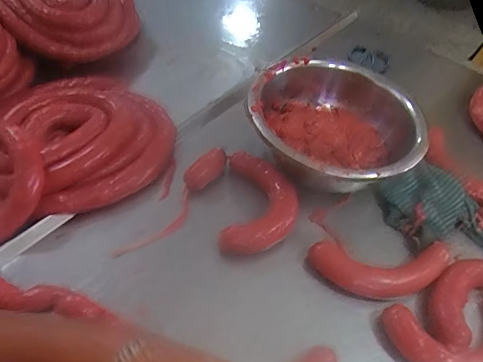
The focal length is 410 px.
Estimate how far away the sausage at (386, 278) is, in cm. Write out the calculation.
Edges: (308, 262), (448, 265)
Real span ≈ 19.7 cm
Apparent span = √((448 − 308)² + (265 − 262)²) = 140 px
Distance = focal length × real span / apparent span = 410 × 19.7 / 140 = 57.7 cm
